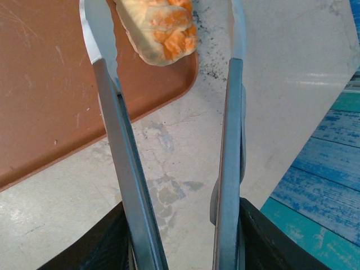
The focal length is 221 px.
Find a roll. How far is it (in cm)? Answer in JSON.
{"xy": [160, 25], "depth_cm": 17.0}
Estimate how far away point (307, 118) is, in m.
0.382
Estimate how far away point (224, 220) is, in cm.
7.8
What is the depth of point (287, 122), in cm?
35.7
